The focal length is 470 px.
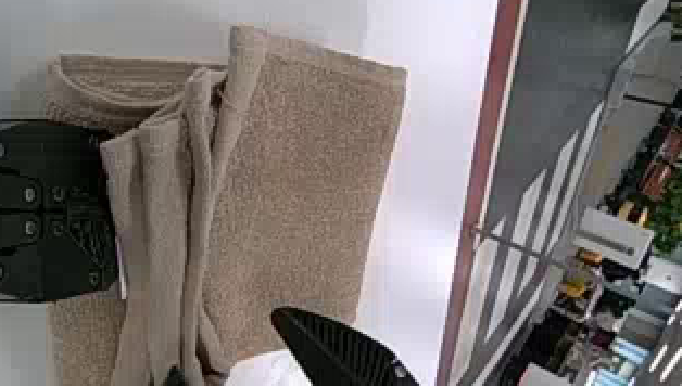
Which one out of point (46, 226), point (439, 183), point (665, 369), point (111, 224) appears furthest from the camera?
point (665, 369)

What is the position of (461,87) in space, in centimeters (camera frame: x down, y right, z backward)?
(-10.1, 11.4, -46.9)

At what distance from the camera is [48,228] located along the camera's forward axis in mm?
142

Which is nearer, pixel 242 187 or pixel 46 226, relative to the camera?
pixel 46 226

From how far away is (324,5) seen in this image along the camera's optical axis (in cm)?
27.5

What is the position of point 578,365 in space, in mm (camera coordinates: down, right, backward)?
(2841, 3871, -7946)

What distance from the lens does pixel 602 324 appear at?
804.3cm

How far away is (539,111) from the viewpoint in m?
3.88

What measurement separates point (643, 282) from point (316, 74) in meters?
9.96

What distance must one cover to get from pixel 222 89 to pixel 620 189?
9557mm

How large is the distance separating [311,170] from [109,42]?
4.70 inches

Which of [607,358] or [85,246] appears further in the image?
[607,358]

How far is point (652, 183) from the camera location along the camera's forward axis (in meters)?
8.37

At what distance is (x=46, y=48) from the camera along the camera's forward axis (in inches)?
6.44

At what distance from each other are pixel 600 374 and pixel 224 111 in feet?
30.65

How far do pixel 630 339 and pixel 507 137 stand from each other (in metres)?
6.27

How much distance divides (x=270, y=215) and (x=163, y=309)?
8.0 centimetres

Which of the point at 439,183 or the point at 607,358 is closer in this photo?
the point at 439,183

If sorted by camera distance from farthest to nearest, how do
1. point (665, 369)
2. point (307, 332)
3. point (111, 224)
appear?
1. point (665, 369)
2. point (307, 332)
3. point (111, 224)

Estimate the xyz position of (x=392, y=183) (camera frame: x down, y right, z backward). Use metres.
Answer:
(-0.008, 0.043, -0.421)

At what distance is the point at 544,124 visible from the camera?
13.558 ft

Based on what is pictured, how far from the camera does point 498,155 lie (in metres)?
3.47

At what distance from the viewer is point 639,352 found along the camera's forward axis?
25.711 ft
